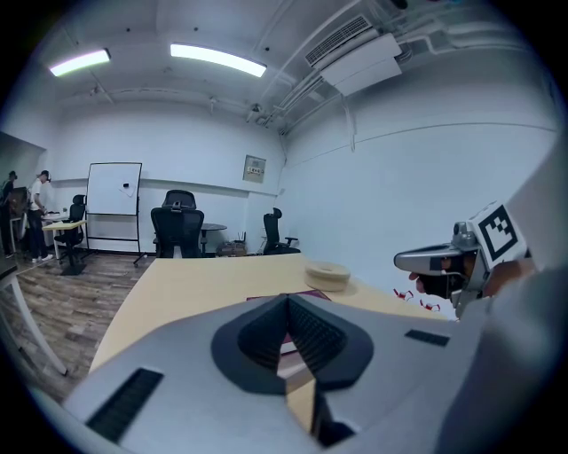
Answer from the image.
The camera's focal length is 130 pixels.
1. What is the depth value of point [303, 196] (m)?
2.36 metres.
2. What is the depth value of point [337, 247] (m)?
1.75 metres.
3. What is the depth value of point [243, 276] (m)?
0.59 metres.
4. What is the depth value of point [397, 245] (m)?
1.12 metres.
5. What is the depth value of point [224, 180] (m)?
2.42 metres.
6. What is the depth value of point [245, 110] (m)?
2.14 metres.
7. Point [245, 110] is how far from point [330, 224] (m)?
2.78 metres.
